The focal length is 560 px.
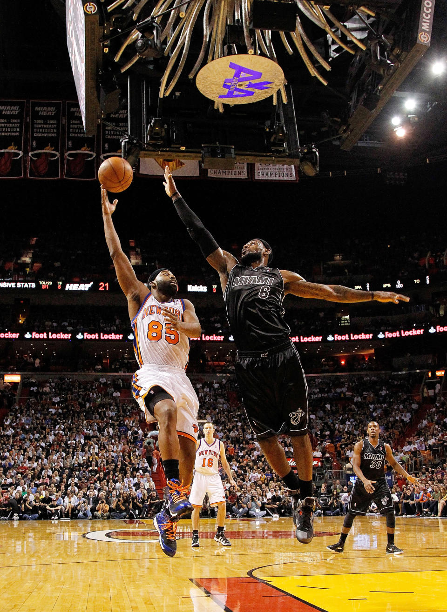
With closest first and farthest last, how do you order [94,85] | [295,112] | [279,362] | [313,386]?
[279,362] < [94,85] < [295,112] < [313,386]

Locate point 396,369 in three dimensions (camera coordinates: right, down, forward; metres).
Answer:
(11.03, 4.01, 35.84)

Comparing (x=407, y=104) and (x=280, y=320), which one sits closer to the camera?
(x=280, y=320)

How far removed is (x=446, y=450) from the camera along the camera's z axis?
23.1 metres

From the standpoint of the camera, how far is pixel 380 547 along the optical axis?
1030cm

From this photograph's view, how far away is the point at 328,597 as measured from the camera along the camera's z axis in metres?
5.88

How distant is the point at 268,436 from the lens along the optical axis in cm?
471

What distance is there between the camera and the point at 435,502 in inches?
728

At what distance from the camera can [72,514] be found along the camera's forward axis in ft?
59.2

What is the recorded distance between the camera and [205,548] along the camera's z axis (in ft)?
32.9

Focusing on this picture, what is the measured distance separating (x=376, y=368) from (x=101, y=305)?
59.5 ft

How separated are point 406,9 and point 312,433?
22310mm

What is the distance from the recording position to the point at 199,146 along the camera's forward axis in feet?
35.6

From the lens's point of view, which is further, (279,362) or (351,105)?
(351,105)

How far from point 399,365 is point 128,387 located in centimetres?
1746

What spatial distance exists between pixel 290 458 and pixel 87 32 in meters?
17.4

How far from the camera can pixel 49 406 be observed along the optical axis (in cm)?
2880

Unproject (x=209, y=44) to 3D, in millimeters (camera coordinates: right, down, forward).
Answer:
(-255, -4697, 10125)

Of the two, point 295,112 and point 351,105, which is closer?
point 351,105

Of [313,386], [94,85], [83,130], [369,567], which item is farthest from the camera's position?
[313,386]

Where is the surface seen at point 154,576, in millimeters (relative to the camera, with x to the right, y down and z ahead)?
(-891, 3488, 7262)

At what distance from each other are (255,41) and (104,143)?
1029cm

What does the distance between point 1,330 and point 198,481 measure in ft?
82.4
